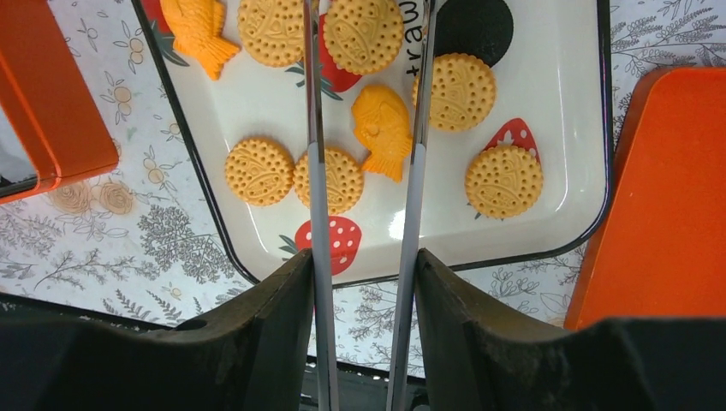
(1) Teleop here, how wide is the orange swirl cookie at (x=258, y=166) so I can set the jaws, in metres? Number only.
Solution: 0.048
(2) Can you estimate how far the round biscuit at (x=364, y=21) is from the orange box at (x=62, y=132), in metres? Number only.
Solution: 0.206
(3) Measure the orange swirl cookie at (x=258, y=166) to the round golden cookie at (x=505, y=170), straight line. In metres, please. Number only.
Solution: 0.164
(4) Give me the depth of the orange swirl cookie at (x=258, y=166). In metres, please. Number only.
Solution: 0.253
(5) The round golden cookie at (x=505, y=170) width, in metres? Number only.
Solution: 0.048
